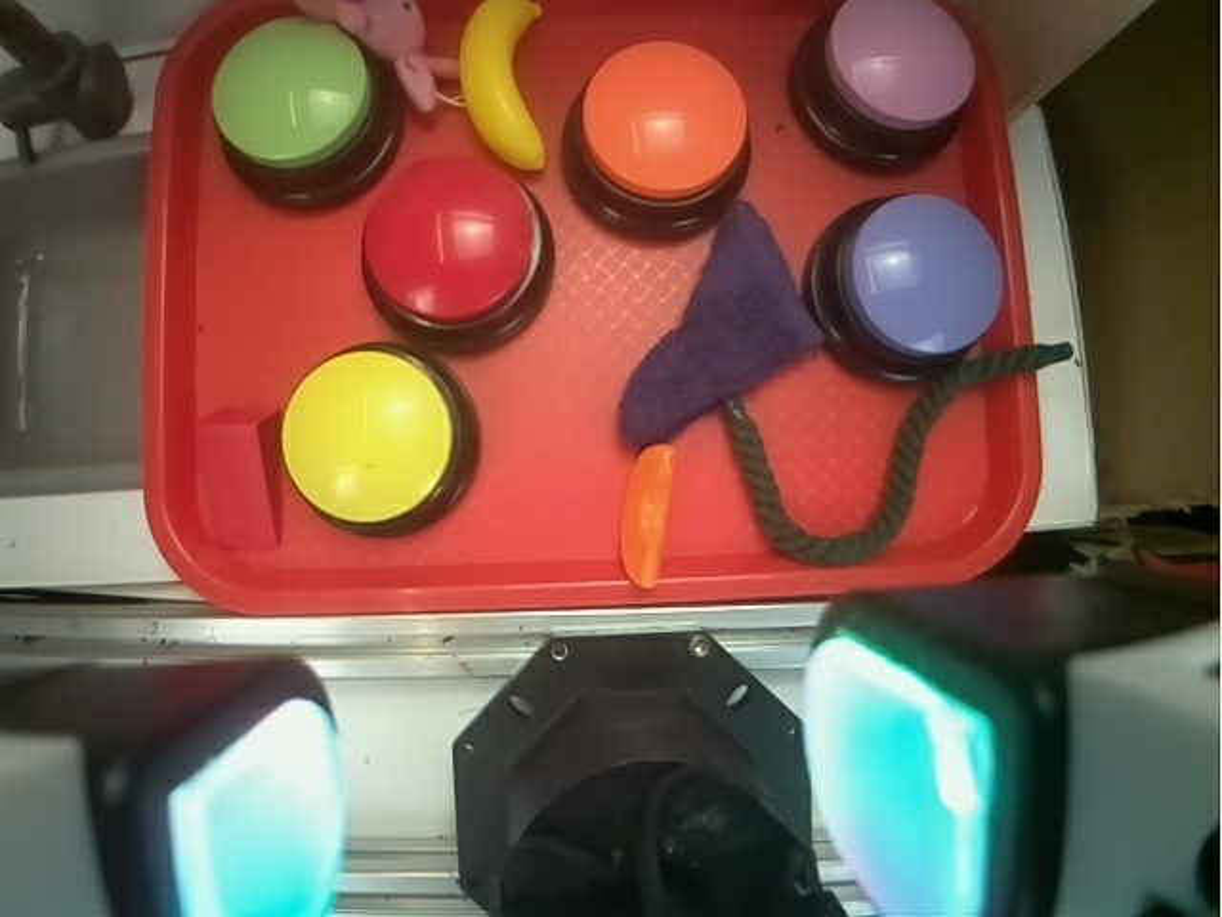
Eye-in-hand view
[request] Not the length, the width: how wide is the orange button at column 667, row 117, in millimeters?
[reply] Best guess: 70 millimeters.
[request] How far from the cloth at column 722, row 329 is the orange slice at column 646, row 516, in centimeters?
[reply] 8.8 centimeters
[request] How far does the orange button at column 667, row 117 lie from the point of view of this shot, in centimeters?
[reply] I'd estimate 25.8 centimeters.
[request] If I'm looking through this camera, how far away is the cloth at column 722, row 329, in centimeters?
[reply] Close to 27.4 centimeters.
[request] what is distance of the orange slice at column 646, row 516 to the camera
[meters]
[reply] Roughly 0.270 meters.
